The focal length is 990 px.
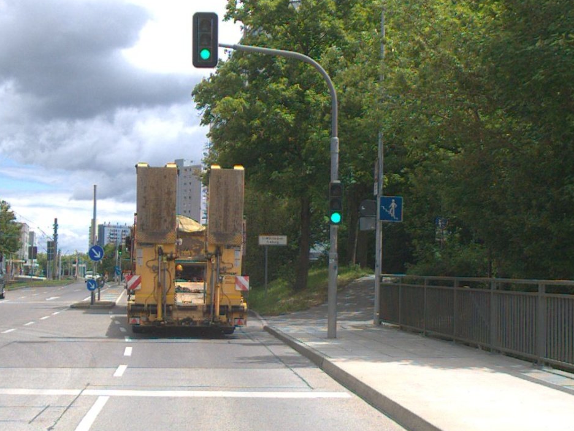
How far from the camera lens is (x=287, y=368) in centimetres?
1538

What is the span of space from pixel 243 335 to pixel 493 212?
6.05 meters

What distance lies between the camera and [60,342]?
1919cm

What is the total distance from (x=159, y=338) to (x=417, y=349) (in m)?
5.89

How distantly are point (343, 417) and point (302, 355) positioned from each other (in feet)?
23.0

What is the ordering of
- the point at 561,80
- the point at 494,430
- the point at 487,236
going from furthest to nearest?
the point at 487,236
the point at 561,80
the point at 494,430

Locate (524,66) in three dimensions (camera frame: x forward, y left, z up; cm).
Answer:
(1730, -403, 241)

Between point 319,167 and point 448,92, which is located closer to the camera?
point 448,92

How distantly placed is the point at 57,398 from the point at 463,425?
16.7 ft

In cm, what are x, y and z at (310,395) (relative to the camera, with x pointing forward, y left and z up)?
(1217, -29, -211)

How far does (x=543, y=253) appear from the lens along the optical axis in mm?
18840

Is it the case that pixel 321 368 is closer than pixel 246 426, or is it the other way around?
pixel 246 426

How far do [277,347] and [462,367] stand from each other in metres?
5.58

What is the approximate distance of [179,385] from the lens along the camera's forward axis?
12991 mm

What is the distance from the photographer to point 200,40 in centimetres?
1969

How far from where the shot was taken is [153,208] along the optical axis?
2007 cm

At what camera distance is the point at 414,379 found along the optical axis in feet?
41.3

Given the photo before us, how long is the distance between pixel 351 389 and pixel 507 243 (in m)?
8.62

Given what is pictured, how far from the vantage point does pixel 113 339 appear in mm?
20350

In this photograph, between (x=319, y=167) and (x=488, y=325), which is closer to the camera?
(x=488, y=325)

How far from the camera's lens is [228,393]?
12.2 metres

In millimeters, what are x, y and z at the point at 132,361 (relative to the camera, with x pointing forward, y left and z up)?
(15865, 2496, -2257)

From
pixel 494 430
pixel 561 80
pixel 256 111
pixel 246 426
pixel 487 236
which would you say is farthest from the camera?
pixel 256 111
